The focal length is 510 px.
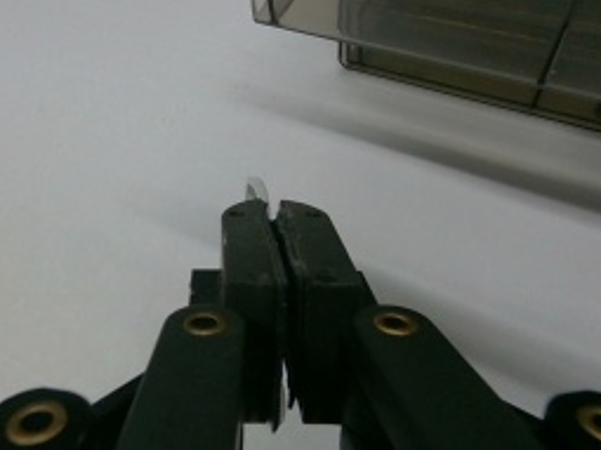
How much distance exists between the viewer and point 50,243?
191mm

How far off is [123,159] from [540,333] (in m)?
0.17

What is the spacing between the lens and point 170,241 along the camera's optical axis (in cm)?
19.0

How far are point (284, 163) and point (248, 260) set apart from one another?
0.13 m

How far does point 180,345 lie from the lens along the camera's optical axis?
6.6cm

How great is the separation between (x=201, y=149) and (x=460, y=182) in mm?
103

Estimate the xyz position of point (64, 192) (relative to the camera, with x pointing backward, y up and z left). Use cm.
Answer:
(-20.5, 1.4, 10.0)

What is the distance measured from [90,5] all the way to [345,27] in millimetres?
214

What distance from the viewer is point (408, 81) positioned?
228 millimetres

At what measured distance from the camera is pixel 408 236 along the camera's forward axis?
18.7cm

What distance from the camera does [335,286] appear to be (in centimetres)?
7.8

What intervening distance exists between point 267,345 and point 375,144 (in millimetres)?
146

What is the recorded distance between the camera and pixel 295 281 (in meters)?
0.08

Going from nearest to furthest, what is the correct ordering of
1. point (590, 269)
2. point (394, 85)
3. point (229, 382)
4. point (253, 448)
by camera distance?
point (229, 382) → point (253, 448) → point (590, 269) → point (394, 85)

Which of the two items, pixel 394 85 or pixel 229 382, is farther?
pixel 394 85

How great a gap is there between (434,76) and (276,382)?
17.4 centimetres

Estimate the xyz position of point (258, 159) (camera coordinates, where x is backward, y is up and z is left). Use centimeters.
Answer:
(-21.1, 2.7, 1.8)

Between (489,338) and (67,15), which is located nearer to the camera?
(489,338)

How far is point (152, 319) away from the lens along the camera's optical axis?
172 mm

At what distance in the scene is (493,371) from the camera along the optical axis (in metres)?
0.16

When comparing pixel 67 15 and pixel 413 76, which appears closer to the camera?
pixel 413 76

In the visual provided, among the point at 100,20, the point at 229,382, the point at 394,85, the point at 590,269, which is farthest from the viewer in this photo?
the point at 100,20

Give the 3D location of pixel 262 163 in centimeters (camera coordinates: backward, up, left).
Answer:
(-20.9, 2.5, 1.6)
